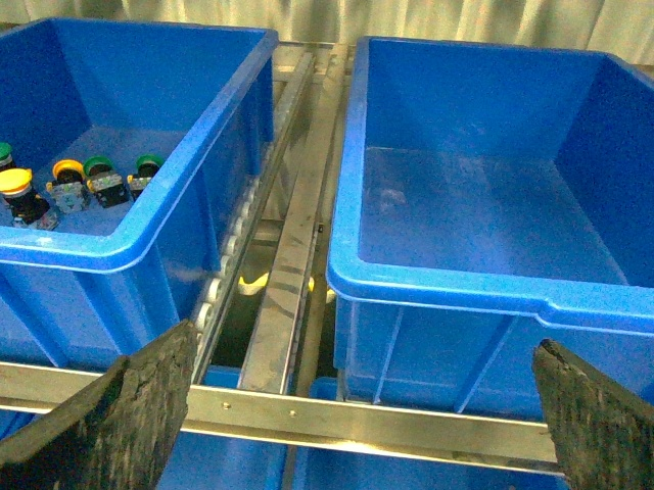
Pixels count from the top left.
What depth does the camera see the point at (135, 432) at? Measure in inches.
2.9 in, roughly.
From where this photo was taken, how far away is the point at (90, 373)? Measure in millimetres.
Estimated at 334 mm.
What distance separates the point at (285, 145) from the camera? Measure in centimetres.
62.4 cm, roughly.
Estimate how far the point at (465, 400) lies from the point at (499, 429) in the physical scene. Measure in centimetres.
Around 3.7 cm.
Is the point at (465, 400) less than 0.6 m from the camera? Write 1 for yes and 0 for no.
1
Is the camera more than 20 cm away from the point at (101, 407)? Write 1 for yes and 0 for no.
0
